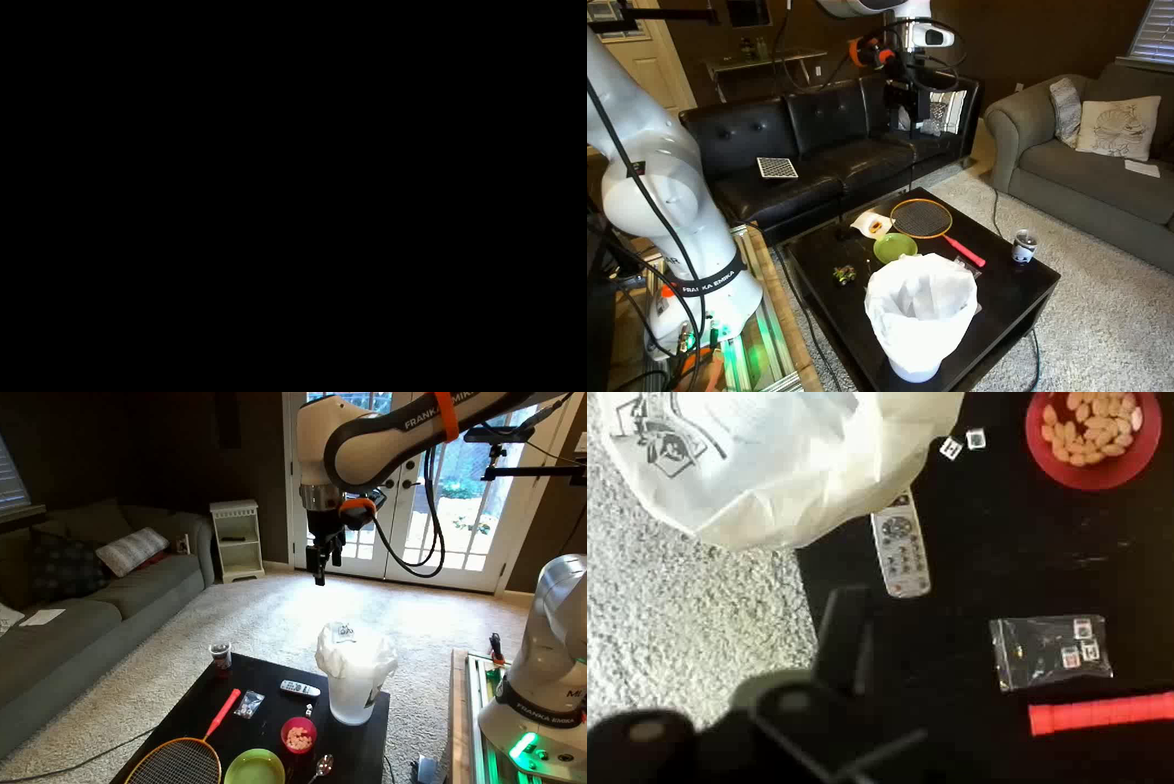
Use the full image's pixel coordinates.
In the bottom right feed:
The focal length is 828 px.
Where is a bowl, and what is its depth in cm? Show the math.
Pixel: (1102, 476)
Endpoints: (1025, 424), (1161, 424)
Size in the image = 1161 − 1025 = 136 px
True size ≈ 12.7 cm
Distance = focal length × true size / size in the image = 828 × 12.7 / 136 = 77.3 cm
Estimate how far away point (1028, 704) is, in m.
0.895
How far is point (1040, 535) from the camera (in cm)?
83.5
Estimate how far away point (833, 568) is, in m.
0.874
